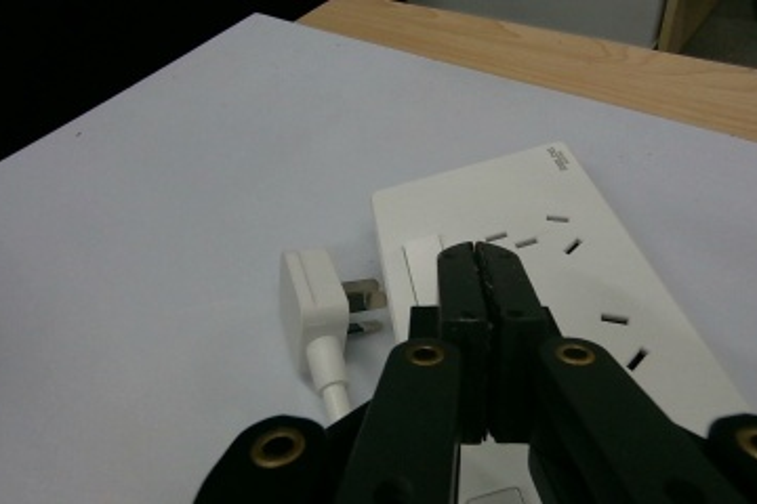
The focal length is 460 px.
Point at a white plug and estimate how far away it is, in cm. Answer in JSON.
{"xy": [312, 295], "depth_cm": 14.9}
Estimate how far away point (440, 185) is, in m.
0.19
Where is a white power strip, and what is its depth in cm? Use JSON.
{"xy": [520, 202], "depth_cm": 17.4}
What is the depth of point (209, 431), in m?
0.16
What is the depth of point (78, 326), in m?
0.20
